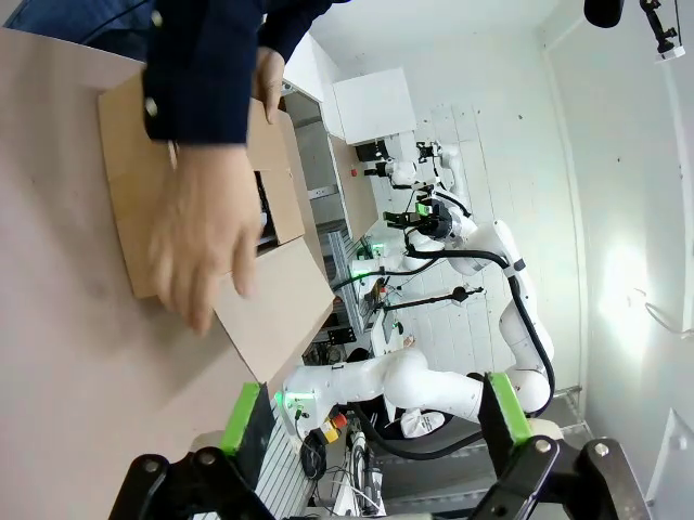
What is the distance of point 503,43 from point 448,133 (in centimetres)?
90.1

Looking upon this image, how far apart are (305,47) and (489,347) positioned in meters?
2.994

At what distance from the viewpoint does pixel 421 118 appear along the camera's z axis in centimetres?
297.1

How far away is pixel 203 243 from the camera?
0.316 m

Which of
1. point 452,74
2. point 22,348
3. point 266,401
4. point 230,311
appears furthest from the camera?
point 452,74

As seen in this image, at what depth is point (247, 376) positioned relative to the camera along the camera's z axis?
0.621 meters

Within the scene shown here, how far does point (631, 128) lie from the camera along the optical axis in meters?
1.705

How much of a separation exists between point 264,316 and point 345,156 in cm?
190.3

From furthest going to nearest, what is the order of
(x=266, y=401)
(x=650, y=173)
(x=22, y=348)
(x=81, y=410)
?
(x=650, y=173) > (x=81, y=410) > (x=22, y=348) > (x=266, y=401)

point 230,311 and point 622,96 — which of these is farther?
point 622,96

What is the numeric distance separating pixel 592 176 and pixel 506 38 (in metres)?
1.277

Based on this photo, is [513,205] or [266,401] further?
[513,205]

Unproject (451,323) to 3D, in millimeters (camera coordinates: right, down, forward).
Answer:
(943, 519, 3443)

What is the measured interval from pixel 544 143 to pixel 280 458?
2.950m

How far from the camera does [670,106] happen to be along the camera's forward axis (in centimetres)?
127.6

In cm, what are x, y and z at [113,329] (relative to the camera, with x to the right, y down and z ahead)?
(-25.0, 6.9, 36.7)

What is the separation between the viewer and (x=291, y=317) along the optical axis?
541mm

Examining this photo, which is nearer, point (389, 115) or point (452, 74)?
point (389, 115)

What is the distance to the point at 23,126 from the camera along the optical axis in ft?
0.881

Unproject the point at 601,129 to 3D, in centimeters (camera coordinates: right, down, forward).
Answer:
(164.6, -88.5, 206.8)

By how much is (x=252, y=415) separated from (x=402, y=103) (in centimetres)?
226.1

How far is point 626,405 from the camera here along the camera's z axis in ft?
7.672

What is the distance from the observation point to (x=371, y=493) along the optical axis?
45.79 inches
